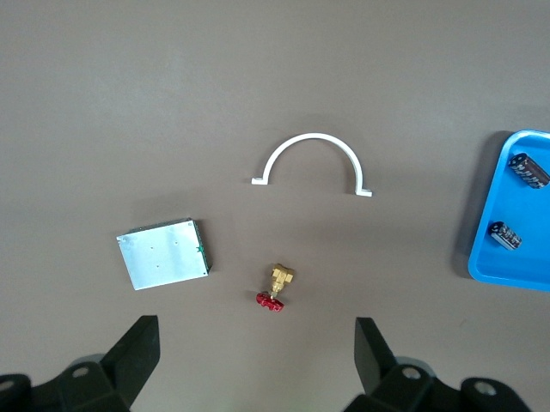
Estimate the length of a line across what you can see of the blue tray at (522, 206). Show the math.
Actual size ~ 25.7 cm
Edge pixels: (509, 137), (509, 285)
Size in the image = 285 - 137 = 148 px
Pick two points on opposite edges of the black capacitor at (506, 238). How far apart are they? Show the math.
Actual size ~ 5.6 cm
Edge pixels: (491, 224), (517, 247)
Size in the image = sqrt((517 - 491)**2 + (247 - 224)**2) = 35 px
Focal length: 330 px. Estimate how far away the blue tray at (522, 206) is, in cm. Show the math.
Depth = focal length * actual size / size in the image = 330 * 25.7 / 148 = 57.3 cm
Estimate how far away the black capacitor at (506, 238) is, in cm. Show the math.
Depth = focal length * actual size / size in the image = 330 * 5.6 / 35 = 52.8 cm
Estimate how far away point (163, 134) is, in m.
0.542
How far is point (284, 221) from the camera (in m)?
0.578
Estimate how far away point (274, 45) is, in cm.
51.6
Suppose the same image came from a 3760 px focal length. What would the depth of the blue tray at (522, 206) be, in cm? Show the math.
Depth = focal length * actual size / size in the image = 3760 * 25.7 / 148 = 652.9 cm
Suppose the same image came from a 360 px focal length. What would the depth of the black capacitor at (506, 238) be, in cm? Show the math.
Depth = focal length * actual size / size in the image = 360 * 5.6 / 35 = 57.6 cm
